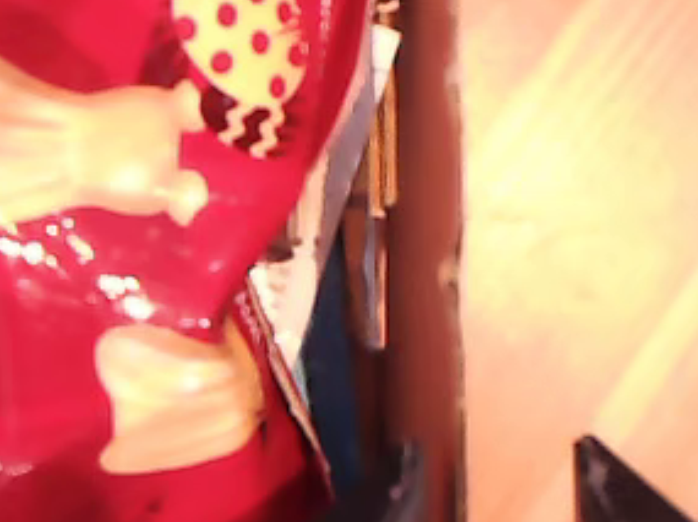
Given pixel <537, 459> and pixel <42, 145>, return the one closer to the camera. Pixel <42, 145>
Please estimate how far pixel <197, 57> lies from pixel <500, 158>. Use meters. Roughly is fine. 0.08 m
Tell me how far into the scene pixel <660, 25> sits, measured from the camera. Use meters. Roughly is fine. 0.20 m
